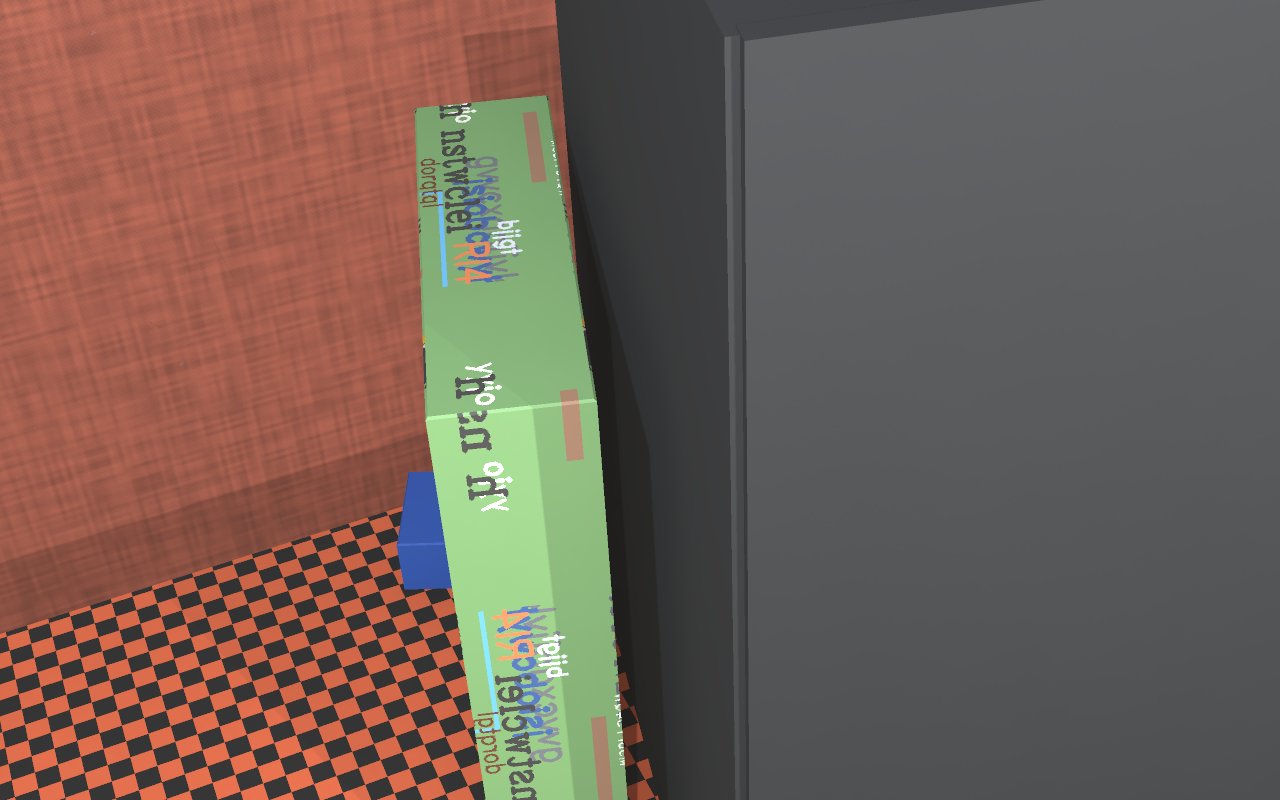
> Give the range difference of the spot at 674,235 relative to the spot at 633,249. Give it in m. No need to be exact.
-0.09
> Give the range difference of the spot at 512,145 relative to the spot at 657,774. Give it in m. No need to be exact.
-0.11
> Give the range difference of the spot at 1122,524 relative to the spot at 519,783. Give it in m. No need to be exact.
-0.15
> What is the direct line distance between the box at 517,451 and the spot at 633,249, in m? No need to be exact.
0.08
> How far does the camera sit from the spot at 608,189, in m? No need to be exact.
0.61
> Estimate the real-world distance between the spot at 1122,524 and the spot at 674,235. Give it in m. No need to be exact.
0.15
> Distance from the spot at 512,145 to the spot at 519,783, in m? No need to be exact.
0.24
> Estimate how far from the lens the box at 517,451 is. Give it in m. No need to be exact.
0.54
